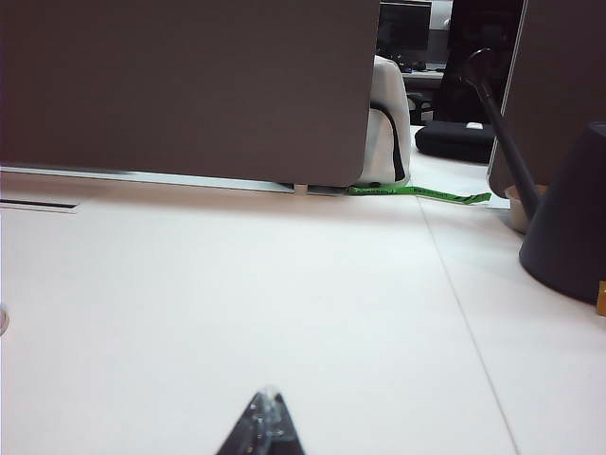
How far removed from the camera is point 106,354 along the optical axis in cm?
35.4

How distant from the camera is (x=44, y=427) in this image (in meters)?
0.287

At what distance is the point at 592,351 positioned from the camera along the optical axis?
0.384m

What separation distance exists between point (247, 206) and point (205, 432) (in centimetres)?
41.8

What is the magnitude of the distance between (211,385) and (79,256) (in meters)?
0.273

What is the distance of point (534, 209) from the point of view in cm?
55.3

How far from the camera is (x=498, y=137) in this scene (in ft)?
2.018

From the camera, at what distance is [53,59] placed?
2.165 ft

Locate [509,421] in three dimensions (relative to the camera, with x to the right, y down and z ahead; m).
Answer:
(0.144, 0.139, 0.309)

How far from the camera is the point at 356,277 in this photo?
1.592ft

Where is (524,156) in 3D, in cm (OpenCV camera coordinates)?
(33.0, -10.6, 66.3)

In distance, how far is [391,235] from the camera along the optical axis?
0.593 m

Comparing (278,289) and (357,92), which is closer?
(278,289)

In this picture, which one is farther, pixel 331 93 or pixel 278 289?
pixel 331 93

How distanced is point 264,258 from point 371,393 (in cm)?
23.2

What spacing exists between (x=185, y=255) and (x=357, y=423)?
298 mm

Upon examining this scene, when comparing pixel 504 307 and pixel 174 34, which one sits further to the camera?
pixel 174 34

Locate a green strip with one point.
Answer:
(417, 192)
